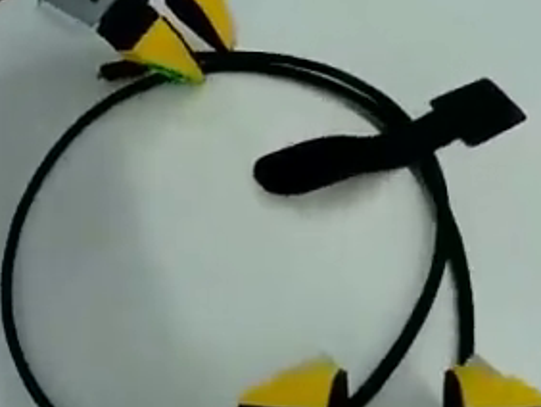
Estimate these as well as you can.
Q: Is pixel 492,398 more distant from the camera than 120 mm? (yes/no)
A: no
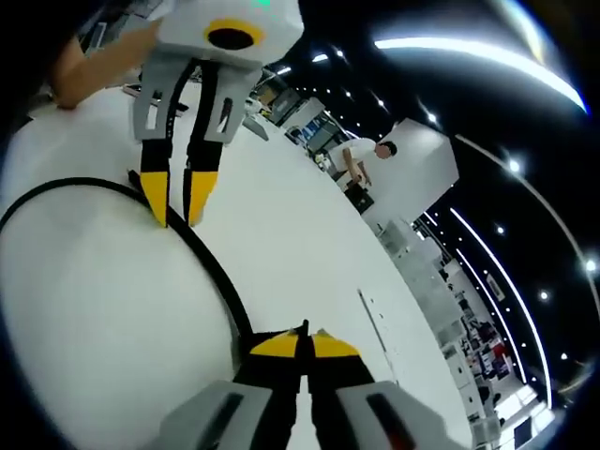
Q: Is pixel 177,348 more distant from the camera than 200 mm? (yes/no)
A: no
